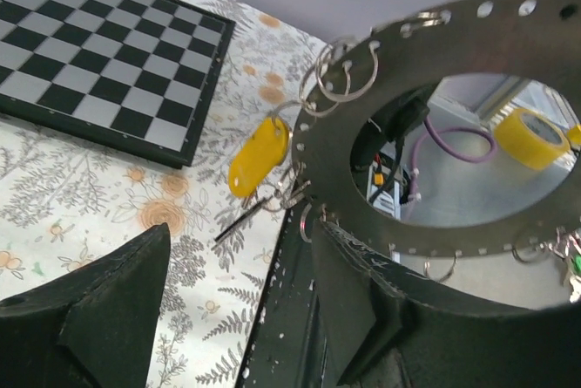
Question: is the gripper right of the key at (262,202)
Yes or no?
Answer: No

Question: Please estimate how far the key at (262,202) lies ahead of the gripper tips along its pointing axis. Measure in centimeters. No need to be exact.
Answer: 14cm

